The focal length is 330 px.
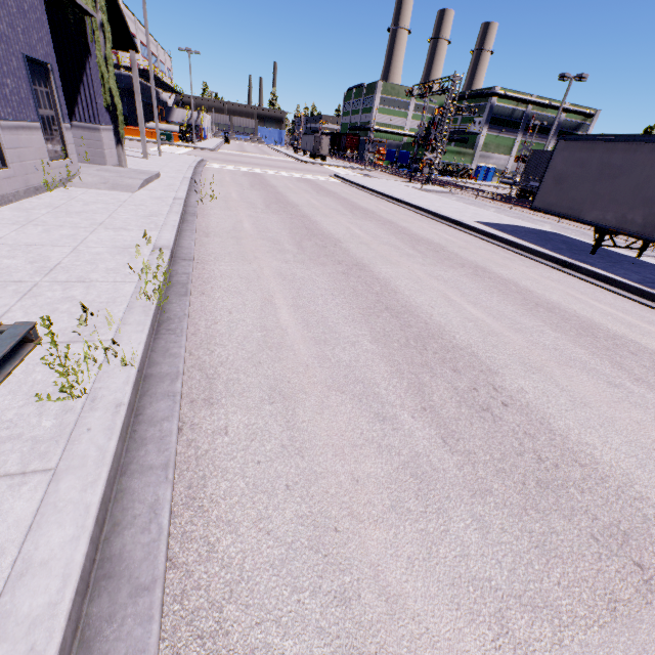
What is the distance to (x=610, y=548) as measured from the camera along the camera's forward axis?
2592mm

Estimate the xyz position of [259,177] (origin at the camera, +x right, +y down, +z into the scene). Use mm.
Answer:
(-4582, -10093, 22047)

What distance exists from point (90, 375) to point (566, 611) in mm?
4163

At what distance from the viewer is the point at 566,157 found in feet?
41.4

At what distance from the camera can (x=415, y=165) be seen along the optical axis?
31.7 metres

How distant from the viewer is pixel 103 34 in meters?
13.2

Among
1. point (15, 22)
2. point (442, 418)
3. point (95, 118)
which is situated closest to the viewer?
point (442, 418)

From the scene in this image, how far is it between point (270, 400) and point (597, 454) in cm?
351

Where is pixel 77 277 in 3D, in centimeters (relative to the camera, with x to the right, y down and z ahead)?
(-377, -75, 493)

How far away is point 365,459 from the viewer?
9.97 ft

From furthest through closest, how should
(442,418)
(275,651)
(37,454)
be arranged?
(442,418)
(37,454)
(275,651)

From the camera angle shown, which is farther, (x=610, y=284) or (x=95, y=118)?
(x=95, y=118)

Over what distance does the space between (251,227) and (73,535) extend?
9.15 metres

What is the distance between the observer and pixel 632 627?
214 cm

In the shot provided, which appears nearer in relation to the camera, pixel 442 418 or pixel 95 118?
pixel 442 418

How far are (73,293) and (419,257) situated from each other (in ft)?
26.4

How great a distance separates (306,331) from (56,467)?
3226mm

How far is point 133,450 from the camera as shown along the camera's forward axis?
272 cm

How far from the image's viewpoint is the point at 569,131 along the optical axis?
6494cm

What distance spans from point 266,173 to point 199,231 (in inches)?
736

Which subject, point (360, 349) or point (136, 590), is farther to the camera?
point (360, 349)

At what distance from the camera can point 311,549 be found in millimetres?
2305

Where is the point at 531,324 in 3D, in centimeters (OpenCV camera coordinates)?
(389, -5, 625)
